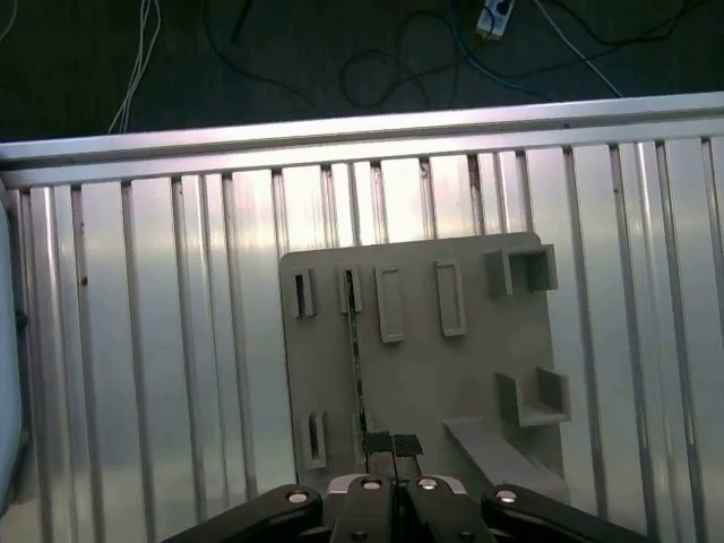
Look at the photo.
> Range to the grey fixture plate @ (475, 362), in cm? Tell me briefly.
The estimated depth of the grey fixture plate @ (475, 362) from the camera is 34.9 centimetres.
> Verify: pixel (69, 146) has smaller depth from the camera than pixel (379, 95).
Yes
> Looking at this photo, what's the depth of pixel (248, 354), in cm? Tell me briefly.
The range from the camera to pixel (248, 354) is 35.2 centimetres.
